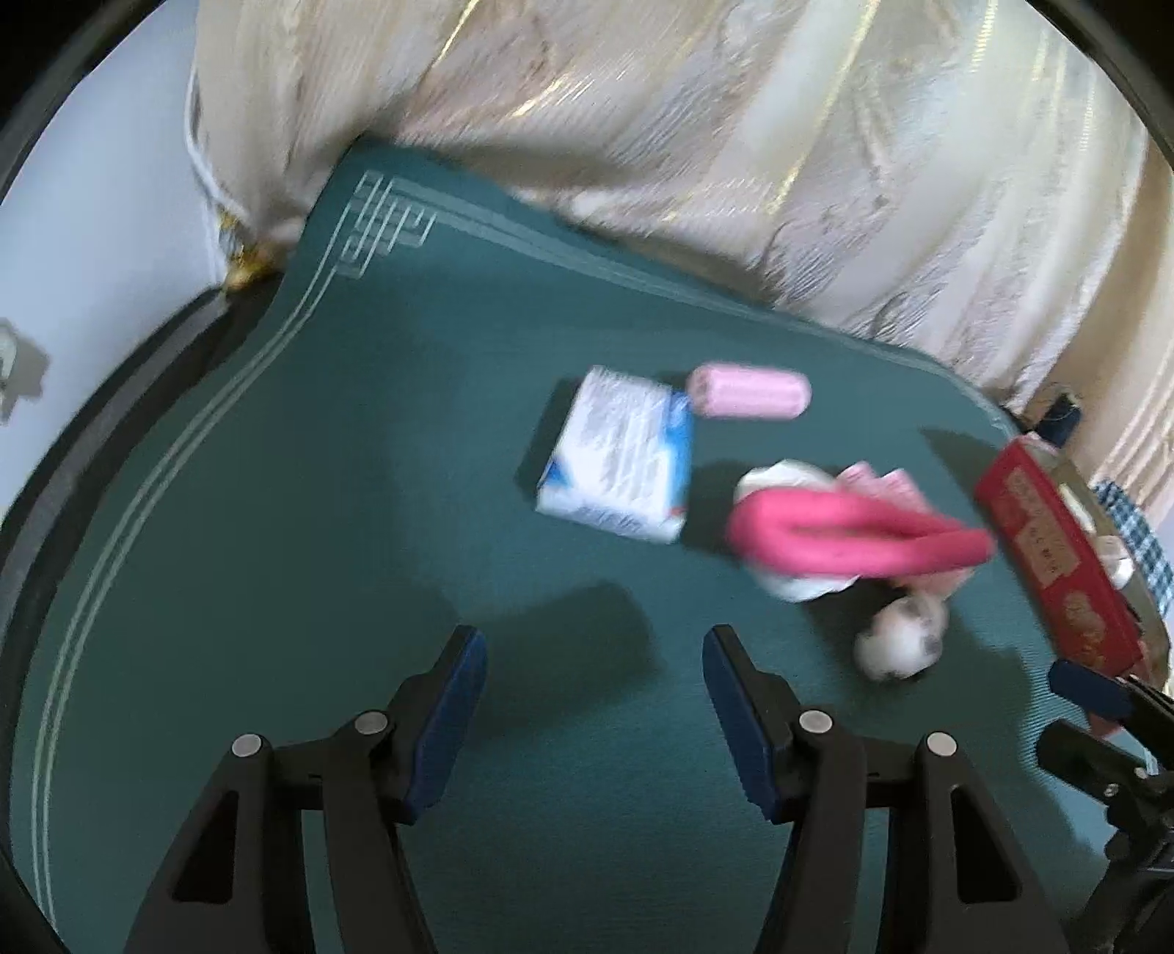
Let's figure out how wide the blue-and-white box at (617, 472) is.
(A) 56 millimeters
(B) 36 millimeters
(A)
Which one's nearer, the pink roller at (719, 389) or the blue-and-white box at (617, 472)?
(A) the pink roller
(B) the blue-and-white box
(B)
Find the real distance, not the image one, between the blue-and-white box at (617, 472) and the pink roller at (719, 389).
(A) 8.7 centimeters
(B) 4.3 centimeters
(A)
